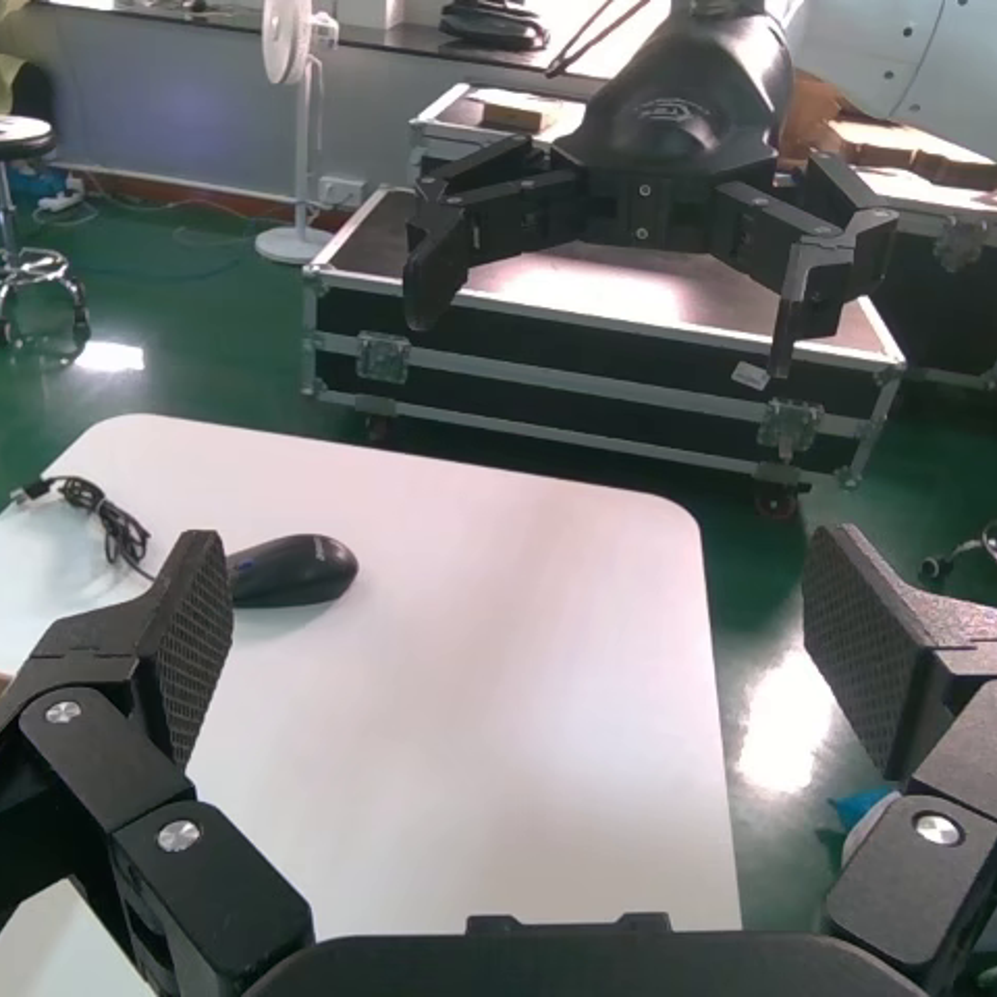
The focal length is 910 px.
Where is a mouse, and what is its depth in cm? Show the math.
Location: (289, 570)
Opposite edges: (290, 537), (297, 605)
Apparent span = sqrt((297 - 290)^2 + (605 - 537)^2) = 68 px
Actual span ≈ 5.1 cm
Depth = focal length * actual span / apparent span = 910 * 5.1 / 68 = 68.2 cm
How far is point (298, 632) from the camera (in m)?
0.639
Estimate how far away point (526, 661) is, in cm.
63.2
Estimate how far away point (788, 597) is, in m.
1.871
